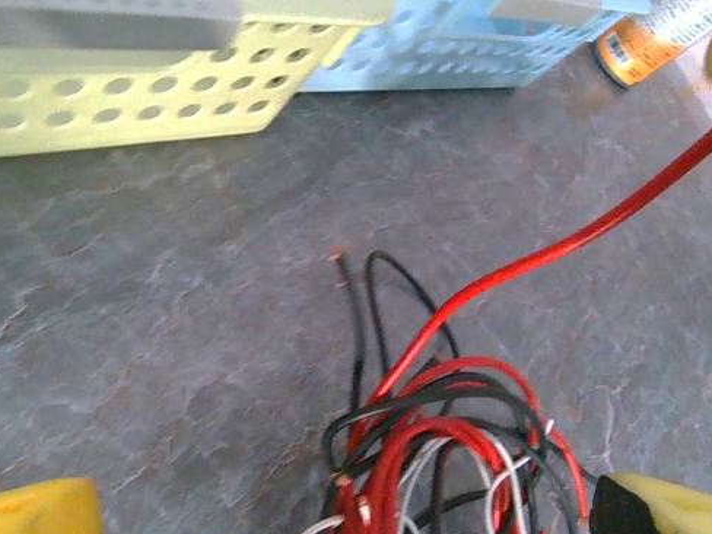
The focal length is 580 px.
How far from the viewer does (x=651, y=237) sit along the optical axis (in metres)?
0.396

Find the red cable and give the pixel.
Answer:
[575,241]

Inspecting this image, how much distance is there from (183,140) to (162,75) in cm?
5.1

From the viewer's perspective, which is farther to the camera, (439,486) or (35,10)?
(439,486)

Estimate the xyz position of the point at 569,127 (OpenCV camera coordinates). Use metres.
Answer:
(0.144, -0.094, 0.397)

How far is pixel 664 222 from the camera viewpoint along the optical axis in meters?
0.415

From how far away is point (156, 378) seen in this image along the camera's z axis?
180mm

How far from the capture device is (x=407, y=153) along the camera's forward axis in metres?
0.293

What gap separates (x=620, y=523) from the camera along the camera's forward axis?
0.083m

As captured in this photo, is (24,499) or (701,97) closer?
(24,499)

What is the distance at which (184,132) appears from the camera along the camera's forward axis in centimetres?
21.4

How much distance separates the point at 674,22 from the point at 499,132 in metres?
0.184

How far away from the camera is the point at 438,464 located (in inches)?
8.18

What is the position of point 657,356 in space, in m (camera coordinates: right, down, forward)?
(0.177, 0.053, 0.340)

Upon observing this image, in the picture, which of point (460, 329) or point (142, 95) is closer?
point (142, 95)

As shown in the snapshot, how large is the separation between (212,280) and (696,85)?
56.4 cm

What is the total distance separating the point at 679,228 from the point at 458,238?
0.753ft

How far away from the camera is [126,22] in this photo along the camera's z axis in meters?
0.129
